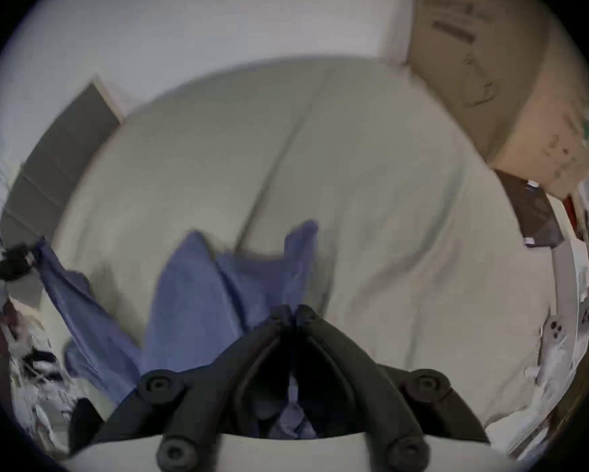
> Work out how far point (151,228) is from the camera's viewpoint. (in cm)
25.0 centimeters from the camera.
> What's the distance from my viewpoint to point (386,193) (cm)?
21.9 centimeters or so.
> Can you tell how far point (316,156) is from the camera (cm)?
25.8 centimeters from the camera.
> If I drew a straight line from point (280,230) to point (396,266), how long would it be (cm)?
Estimated: 13.5 centimeters.
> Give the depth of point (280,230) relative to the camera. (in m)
Looks like 0.217 meters.
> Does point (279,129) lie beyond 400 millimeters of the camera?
No
